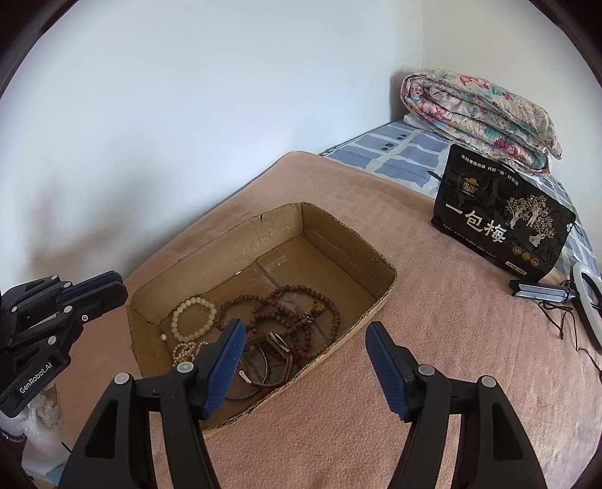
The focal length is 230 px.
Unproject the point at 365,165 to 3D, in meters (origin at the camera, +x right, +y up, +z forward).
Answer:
(0.153, 0.233, 0.520)

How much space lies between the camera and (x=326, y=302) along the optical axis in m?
0.259

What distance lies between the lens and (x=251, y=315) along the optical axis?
255 millimetres

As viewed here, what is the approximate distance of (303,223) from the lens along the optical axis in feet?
1.065

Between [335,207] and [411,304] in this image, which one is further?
[335,207]

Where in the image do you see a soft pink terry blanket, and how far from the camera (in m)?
(432, 338), 0.228 m

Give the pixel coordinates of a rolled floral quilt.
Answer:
[478,113]

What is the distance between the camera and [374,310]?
0.203 m

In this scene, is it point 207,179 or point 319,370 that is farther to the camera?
point 207,179

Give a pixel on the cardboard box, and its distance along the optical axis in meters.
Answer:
(340,225), 0.267 meters

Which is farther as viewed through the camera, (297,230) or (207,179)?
(207,179)

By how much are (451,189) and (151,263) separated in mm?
491

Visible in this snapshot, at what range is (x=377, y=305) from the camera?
0.649ft

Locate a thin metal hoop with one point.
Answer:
(252,376)

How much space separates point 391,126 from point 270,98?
629 millimetres

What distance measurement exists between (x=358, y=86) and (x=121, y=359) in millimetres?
886

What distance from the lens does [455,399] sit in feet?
0.191

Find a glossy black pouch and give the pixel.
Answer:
(502, 225)

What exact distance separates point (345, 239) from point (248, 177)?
29.4 cm

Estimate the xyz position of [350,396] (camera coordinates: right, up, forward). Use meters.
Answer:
(0.047, -0.134, 0.198)

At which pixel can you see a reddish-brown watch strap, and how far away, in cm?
(288, 368), 20.6 cm

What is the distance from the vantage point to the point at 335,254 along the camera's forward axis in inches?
11.75

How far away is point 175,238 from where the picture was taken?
1.181 ft
